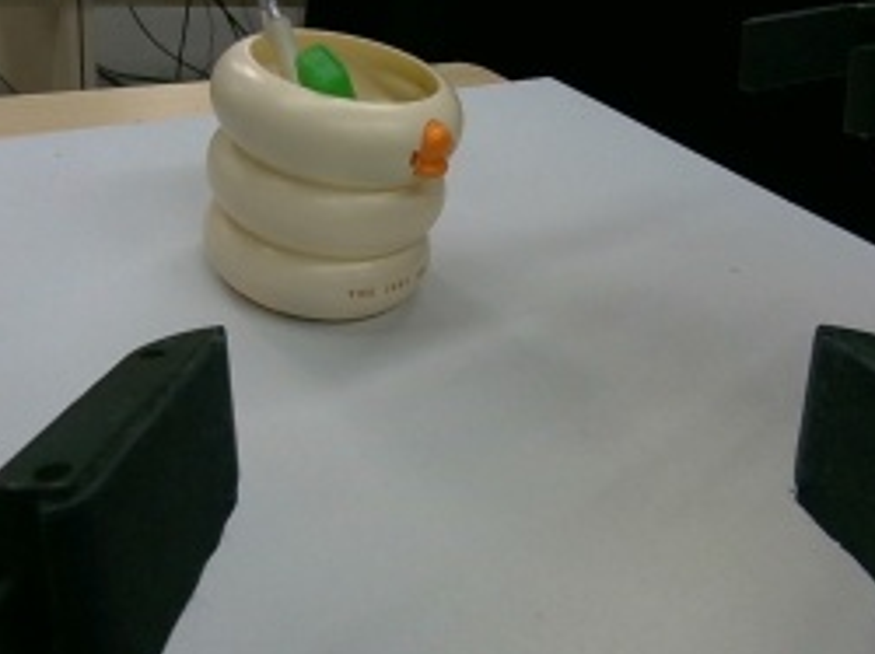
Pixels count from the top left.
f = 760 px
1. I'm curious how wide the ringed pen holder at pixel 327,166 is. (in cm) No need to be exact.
About 9 centimeters across.
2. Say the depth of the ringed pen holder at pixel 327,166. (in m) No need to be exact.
Looks like 0.28 meters.
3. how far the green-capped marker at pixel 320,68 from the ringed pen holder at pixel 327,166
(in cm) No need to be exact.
Just about 4 centimeters.
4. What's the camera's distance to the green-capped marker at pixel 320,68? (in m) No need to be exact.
I'd estimate 0.28 meters.
